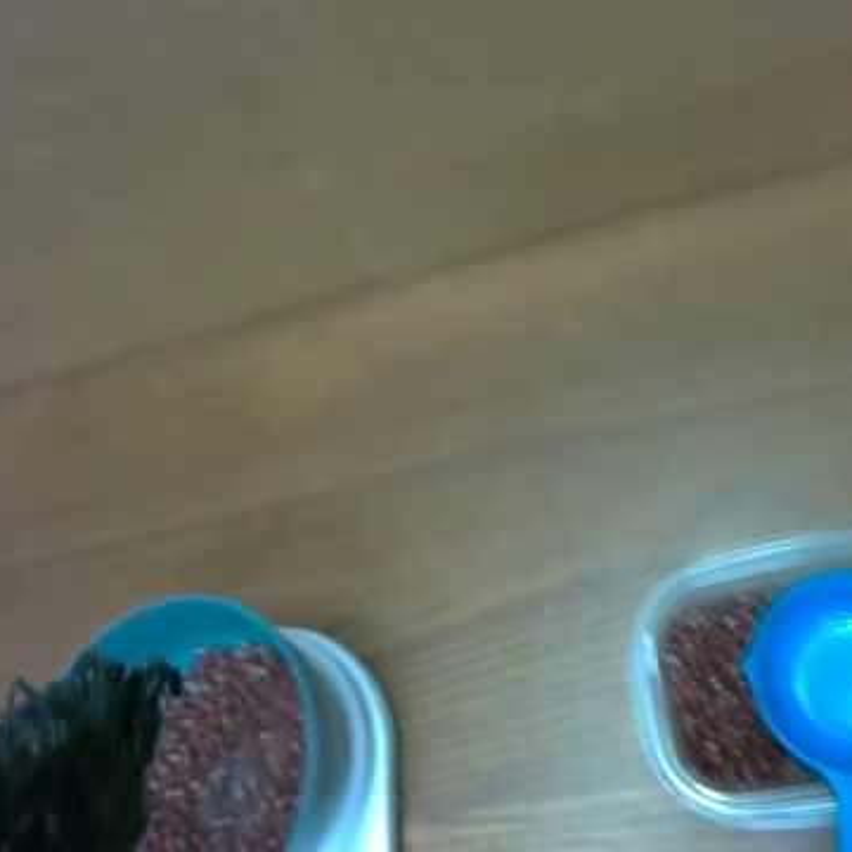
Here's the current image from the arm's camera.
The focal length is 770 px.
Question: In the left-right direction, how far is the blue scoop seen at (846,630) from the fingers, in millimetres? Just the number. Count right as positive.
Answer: 151

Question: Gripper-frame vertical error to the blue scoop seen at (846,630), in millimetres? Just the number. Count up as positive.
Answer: -180

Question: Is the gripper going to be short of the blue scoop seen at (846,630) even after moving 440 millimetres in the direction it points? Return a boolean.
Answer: False

